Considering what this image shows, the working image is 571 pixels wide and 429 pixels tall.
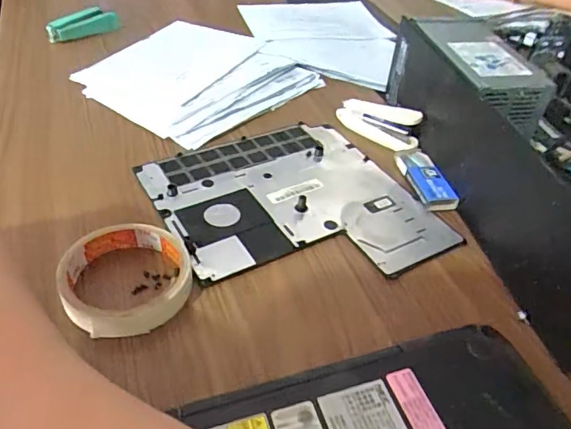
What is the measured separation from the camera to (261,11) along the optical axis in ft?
2.603

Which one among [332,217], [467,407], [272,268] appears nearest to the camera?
[467,407]

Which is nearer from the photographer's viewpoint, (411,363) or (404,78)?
(411,363)

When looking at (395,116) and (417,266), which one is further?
(395,116)

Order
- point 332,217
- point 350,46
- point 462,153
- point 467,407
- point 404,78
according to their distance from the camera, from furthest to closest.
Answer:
point 350,46 → point 404,78 → point 462,153 → point 332,217 → point 467,407

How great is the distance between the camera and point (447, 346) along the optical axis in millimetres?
291

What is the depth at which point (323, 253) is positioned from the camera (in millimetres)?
388

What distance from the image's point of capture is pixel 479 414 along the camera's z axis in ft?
0.851

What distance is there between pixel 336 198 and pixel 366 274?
0.292ft

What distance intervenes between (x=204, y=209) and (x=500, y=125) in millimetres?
278

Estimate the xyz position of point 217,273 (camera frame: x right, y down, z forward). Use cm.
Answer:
(-5.1, 4.4, 36.2)

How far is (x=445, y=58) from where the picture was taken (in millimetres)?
467

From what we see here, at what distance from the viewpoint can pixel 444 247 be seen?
403 mm

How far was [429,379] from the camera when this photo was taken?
275 mm

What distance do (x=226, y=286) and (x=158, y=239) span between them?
0.217ft

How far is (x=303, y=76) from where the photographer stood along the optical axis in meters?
0.601

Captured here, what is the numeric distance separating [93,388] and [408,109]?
423mm

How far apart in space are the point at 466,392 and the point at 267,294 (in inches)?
6.05

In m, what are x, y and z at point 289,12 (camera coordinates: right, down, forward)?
(0.007, -0.333, 0.800)

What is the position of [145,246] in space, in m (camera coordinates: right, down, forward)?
(-0.110, 0.025, 0.381)

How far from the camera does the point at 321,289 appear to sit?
0.370 m

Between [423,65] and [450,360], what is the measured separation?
1.030 ft

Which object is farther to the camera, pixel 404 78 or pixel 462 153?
pixel 404 78
